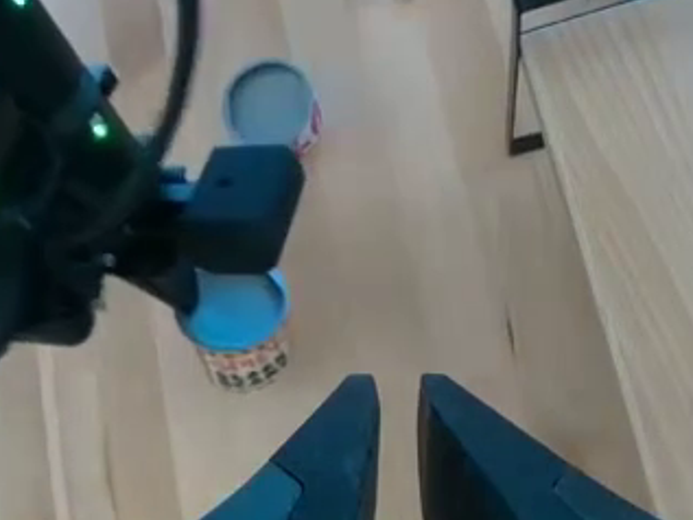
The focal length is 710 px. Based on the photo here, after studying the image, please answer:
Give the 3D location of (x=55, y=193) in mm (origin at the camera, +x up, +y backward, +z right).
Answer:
(26, -273, -113)

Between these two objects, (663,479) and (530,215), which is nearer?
(663,479)

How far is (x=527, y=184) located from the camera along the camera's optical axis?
0.470 m

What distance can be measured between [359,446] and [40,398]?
1.610 feet

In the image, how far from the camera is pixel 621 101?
318 mm

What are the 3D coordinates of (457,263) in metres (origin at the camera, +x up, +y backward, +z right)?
(-0.003, -0.469, 0.073)

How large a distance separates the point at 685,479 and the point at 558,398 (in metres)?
0.157

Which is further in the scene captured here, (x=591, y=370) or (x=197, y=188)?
(x=591, y=370)

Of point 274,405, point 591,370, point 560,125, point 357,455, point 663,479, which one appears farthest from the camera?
point 274,405

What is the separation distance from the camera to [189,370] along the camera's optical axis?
0.490 meters

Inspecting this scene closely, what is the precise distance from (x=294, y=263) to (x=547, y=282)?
169 millimetres

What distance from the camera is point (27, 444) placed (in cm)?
50.1

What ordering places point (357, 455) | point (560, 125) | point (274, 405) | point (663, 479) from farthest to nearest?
point (274, 405), point (560, 125), point (663, 479), point (357, 455)

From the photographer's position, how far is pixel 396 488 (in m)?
0.448

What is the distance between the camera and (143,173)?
1.015 ft

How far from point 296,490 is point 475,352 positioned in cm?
40.0

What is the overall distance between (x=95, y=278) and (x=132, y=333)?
0.722 feet

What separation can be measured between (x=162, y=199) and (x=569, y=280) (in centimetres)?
26.6

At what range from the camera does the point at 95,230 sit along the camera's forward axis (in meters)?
0.285

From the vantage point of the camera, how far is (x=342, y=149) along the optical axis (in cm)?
50.1

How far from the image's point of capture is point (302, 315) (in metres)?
0.482

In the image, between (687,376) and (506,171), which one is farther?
(506,171)

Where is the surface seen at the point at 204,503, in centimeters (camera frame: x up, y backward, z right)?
(-16.5, -46.9, -9.6)
